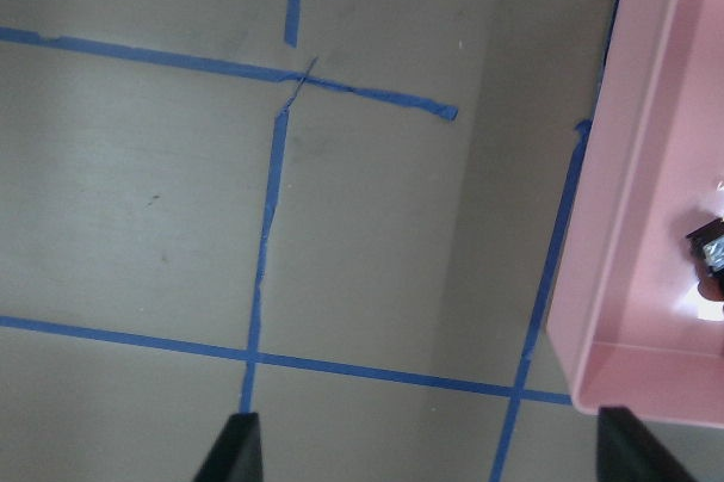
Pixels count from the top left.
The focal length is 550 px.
Question: How far away along the pointing direction is the pink bin at column 674, row 158 from the gripper fingertips? A rough figure will do.
Answer: 29 cm

Question: The gripper should point straight at the pink bin at column 674, row 158. How far must it move in each in-plane direction? A rough figure will do.
Answer: 22 cm to the right and 8 cm up

